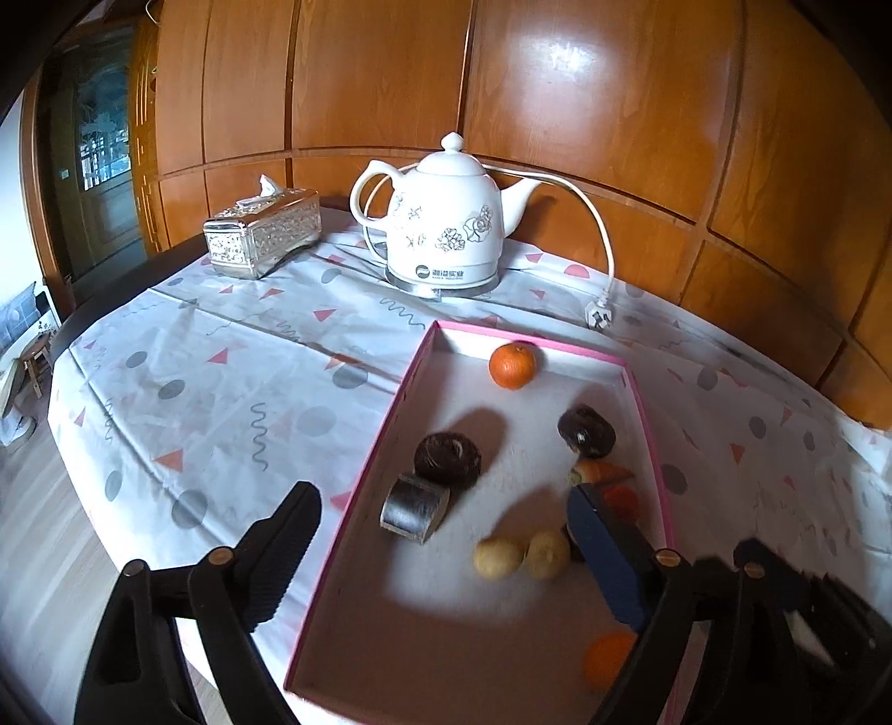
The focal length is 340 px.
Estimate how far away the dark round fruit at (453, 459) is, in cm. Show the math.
Physical span ≈ 4.1 cm
Edges: (414, 452), (481, 465)
Span in pixels = sqrt((481 - 414)^2 + (465 - 452)^2) = 68 px
Distance = focal length * physical span / span in pixels = 340 * 4.1 / 68 = 20.5 cm
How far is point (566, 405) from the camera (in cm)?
27.6
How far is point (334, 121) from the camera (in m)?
0.463
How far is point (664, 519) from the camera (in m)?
0.172
